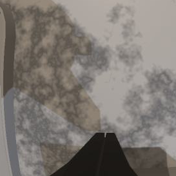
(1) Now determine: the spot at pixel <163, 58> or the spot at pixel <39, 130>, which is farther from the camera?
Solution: The spot at pixel <39, 130> is deeper.
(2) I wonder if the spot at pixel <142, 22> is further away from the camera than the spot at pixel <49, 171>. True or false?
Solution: False
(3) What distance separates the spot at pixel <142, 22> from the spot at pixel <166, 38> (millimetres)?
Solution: My estimate is 21mm.
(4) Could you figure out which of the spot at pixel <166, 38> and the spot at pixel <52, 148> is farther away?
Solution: The spot at pixel <52, 148> is farther.
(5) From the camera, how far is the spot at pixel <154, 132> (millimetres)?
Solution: Around 136mm.
